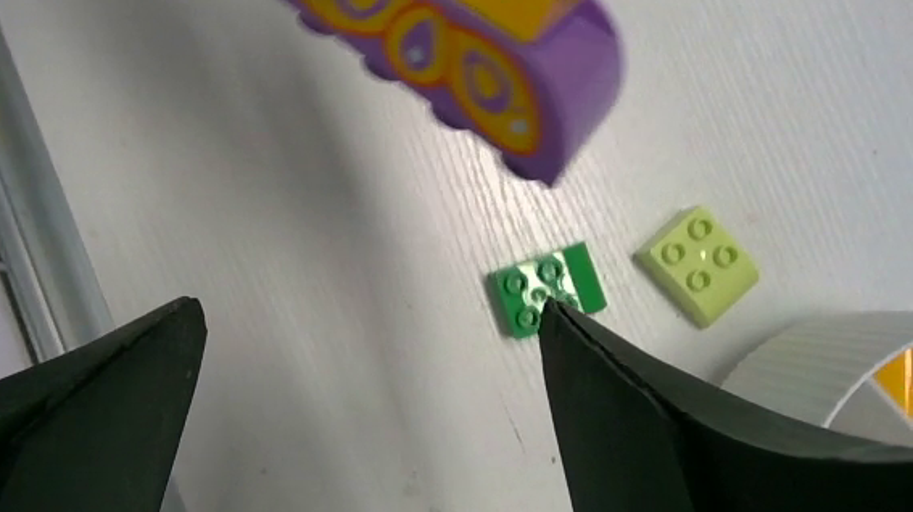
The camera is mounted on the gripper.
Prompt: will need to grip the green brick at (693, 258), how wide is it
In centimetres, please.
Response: approximately 4.6 centimetres

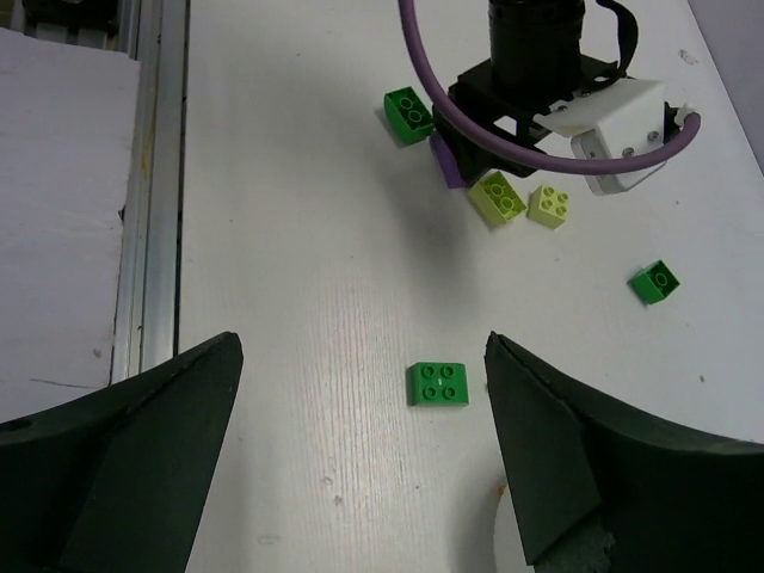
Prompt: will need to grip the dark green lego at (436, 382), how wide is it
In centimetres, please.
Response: approximately 3.2 centimetres

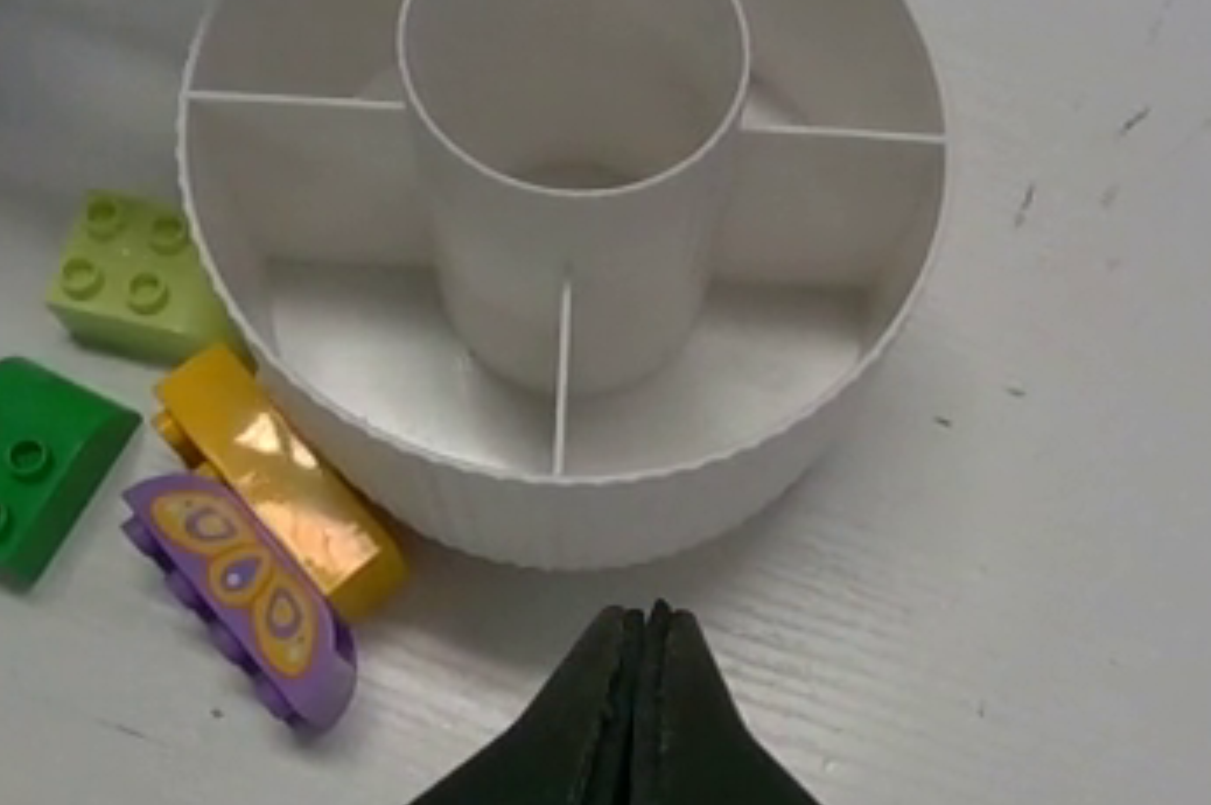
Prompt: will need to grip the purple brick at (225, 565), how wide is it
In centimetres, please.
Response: approximately 2.4 centimetres

